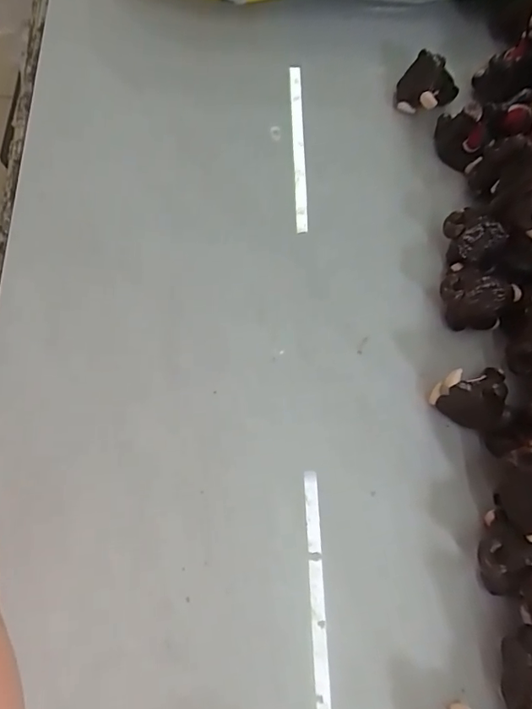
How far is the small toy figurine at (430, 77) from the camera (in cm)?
20.6
